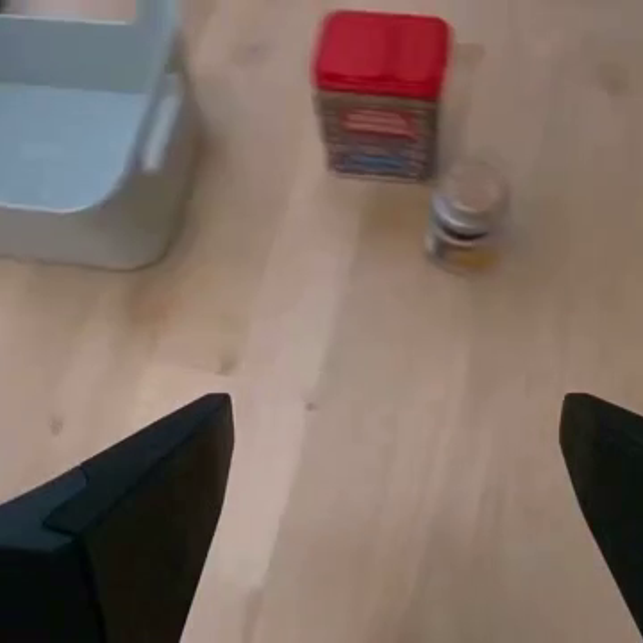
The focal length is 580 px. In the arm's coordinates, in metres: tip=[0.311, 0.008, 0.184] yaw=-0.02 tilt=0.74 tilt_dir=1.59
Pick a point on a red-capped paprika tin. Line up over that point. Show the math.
Red-capped paprika tin: at (381, 50)
Spot straight below the gripper: (378, 512)
Gap right in the image: about 0.006 m
Gap up in the image: about 0.204 m
Image right, in the arm's axes = (cos(yaw), sin(yaw)) = (cos(-0.02), sin(-0.02)) = (1.000, -0.020)
Image up, in the arm's axes = (-sin(yaw), cos(yaw)) = (0.020, 1.000)
Move = gap right * image right + gap up * image up = 0.006 * (1.000, -0.020) + 0.204 * (0.020, 1.000) = (0.010, 0.204) m
Goal = tip + move = (0.311, 0.008) + (0.010, 0.204) = (0.321, 0.212) m
Length of the move = sqrt(0.010^2 + 0.204^2) = 0.204 m
Already lined up (within 0.02 m)? 0.204 >= 0.02, so no
